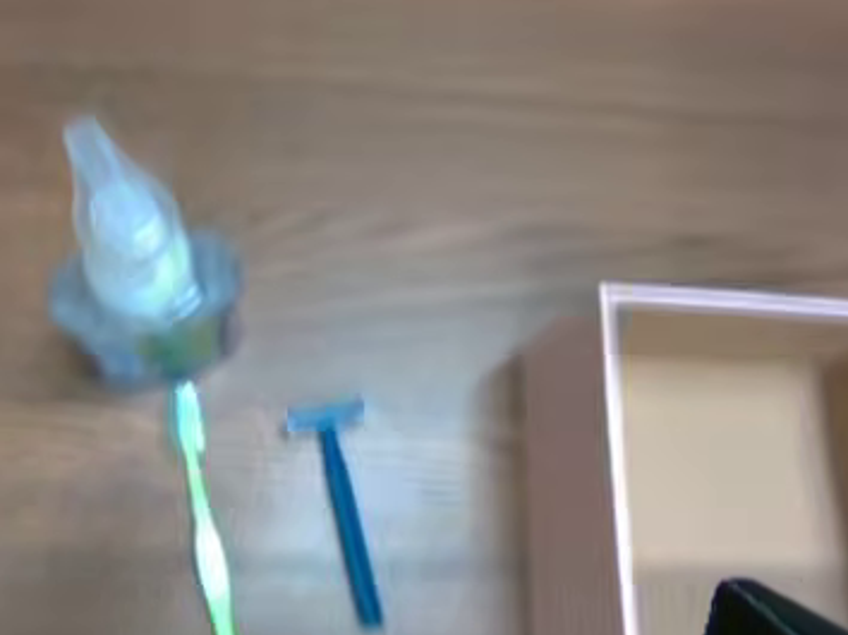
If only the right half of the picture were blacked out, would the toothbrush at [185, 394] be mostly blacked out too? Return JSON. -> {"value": "no"}
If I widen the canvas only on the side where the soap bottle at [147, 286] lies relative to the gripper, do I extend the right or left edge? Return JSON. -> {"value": "left"}
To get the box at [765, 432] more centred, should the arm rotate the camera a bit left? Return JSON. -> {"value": "no"}
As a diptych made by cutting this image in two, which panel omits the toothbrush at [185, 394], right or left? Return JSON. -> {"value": "right"}
